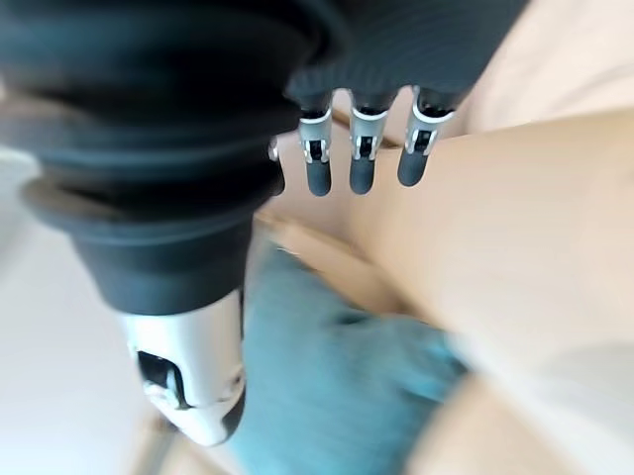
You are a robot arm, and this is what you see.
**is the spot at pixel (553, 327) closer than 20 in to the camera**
yes

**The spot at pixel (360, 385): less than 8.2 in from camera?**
no

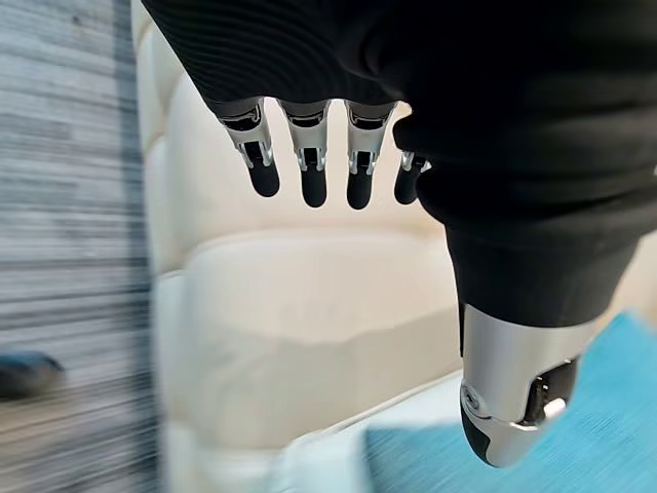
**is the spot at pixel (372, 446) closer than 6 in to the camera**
no

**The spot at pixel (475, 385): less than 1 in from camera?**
no

